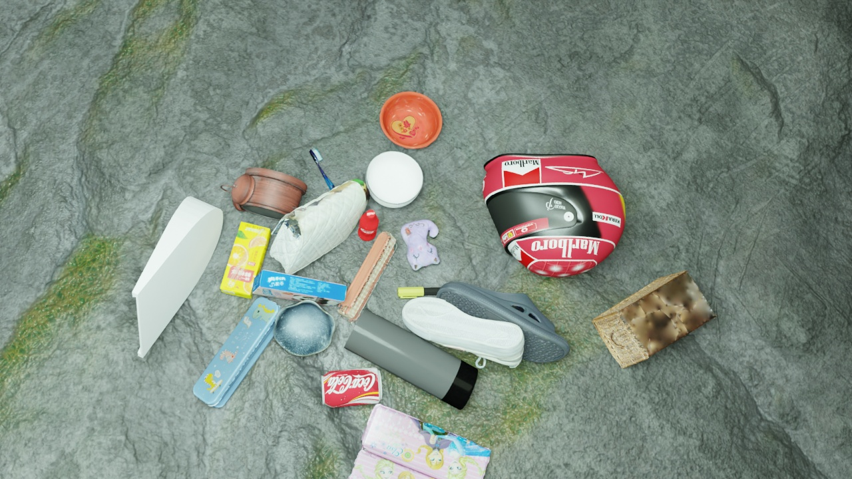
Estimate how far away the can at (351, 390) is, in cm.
109.8
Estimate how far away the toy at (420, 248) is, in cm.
121.1
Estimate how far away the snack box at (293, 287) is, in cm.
110.4
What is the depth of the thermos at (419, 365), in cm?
112.1
